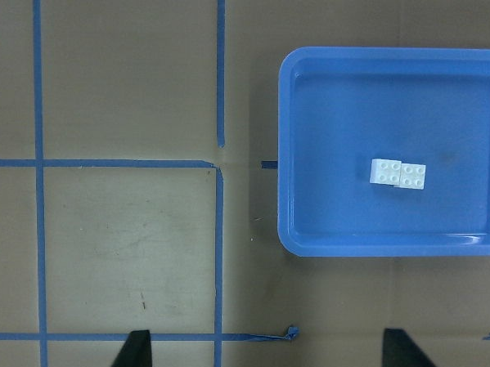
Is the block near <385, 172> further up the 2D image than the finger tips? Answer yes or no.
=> yes
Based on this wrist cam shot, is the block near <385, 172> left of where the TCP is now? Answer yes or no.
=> no
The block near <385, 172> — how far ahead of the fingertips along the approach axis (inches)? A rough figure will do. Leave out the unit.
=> 13
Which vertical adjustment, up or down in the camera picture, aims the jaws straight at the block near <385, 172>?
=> up
